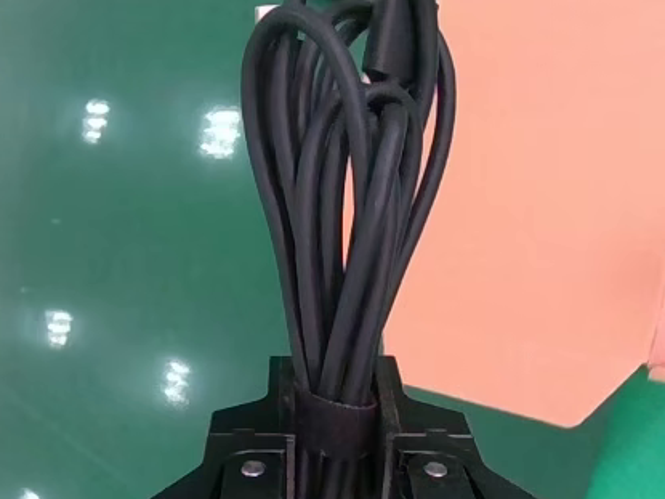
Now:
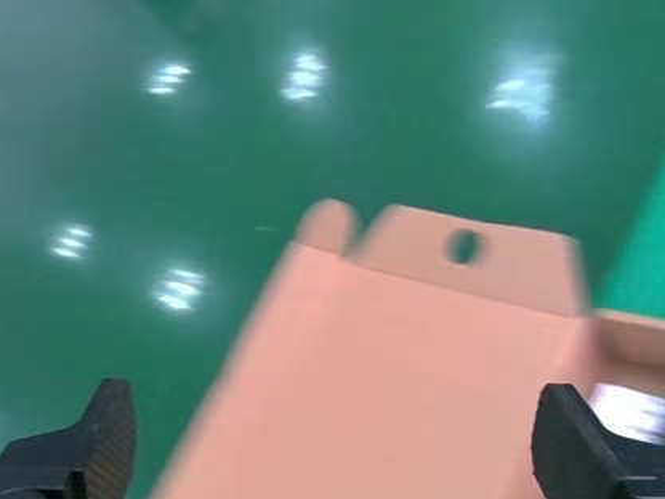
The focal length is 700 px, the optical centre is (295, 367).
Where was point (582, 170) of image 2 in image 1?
out of view
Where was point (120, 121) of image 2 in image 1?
out of view
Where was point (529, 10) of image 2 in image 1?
out of view
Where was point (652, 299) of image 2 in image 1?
out of view
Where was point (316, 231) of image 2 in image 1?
out of view
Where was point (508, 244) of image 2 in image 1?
out of view
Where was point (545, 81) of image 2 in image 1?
out of view
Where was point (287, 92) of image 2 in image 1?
out of view
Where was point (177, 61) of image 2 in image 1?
out of view
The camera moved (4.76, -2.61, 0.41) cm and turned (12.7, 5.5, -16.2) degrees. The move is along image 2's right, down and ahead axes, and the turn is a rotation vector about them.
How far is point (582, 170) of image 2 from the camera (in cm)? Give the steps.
In image 1: out of view, so can't triangulate
Depth ≈ 46.3 cm
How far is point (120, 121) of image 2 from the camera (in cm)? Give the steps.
In image 1: out of view, so can't triangulate
Depth ≈ 80.5 cm
